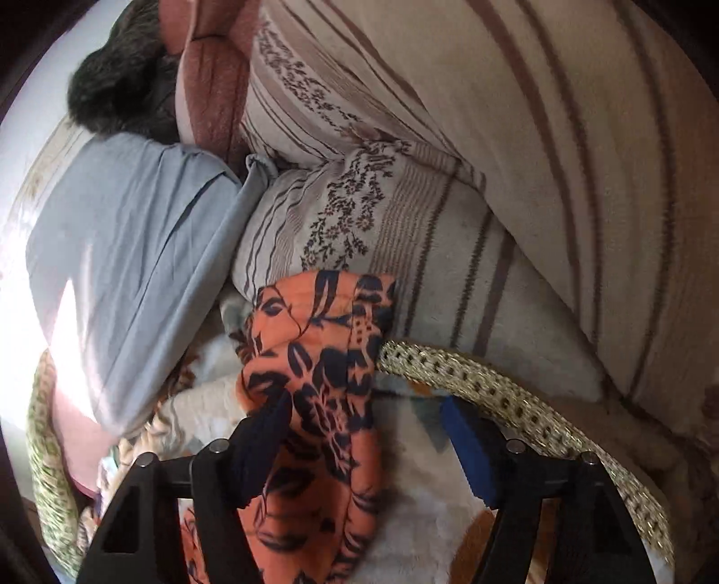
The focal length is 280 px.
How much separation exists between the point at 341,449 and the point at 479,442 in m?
0.07

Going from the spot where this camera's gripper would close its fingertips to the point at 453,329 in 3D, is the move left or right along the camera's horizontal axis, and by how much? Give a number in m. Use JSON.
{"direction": "right", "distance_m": 0.040}

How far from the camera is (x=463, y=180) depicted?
0.14 metres

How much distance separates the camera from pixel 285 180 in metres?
0.25

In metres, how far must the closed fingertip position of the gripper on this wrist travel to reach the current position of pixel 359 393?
0.008

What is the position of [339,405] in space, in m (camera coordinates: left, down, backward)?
(0.012, 0.042, -0.124)

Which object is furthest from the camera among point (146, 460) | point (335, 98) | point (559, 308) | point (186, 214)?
point (186, 214)

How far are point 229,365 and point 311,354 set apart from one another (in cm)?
16.3

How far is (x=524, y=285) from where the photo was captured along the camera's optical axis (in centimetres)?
11.2

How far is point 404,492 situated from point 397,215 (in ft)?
0.48

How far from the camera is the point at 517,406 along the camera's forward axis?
101 mm

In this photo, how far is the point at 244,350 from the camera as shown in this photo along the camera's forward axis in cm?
23.3

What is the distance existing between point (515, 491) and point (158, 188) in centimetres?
38.9

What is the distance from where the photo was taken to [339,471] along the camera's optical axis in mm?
121

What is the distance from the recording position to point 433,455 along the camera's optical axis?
0.387 feet

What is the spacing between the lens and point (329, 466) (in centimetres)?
12.4

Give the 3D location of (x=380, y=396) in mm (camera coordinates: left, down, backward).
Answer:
(-8, 41, -140)

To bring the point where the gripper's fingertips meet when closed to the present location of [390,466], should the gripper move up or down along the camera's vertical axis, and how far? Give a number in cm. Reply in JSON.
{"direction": "down", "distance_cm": 3.7}

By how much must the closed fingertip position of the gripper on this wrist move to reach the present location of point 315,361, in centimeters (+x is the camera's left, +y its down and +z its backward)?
(2.5, -1.4, -0.5)

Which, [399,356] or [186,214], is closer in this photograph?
[399,356]

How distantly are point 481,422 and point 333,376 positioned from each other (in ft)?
0.23

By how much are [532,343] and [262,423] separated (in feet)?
0.38

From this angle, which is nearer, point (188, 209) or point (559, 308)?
point (559, 308)

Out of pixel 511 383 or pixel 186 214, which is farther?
pixel 186 214

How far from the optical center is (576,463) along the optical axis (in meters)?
0.06

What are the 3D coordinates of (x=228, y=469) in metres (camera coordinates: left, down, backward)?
(0.042, 0.047, -0.068)

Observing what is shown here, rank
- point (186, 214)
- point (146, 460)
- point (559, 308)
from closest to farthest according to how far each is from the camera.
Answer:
point (146, 460), point (559, 308), point (186, 214)
